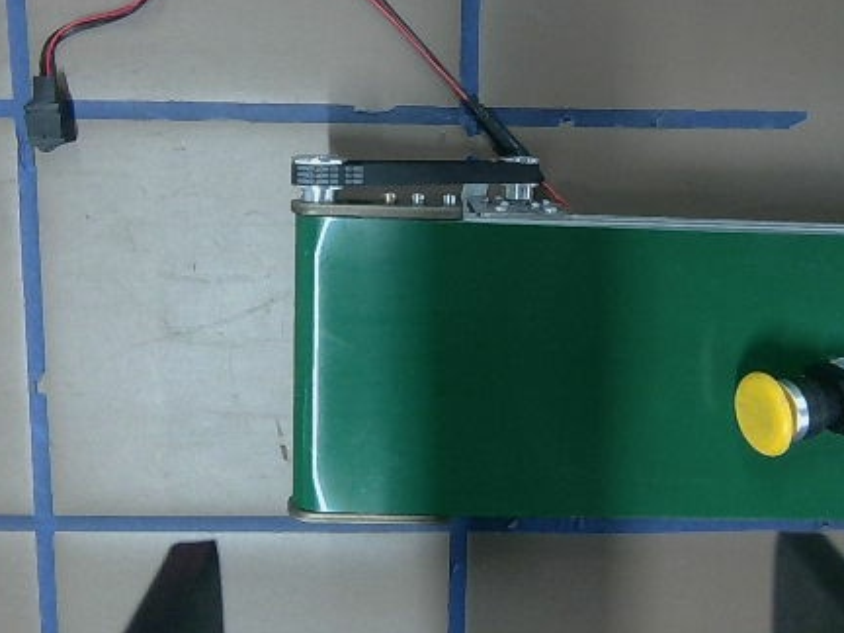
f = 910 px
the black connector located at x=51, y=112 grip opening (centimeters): 2.4
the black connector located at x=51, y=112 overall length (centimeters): 3.8
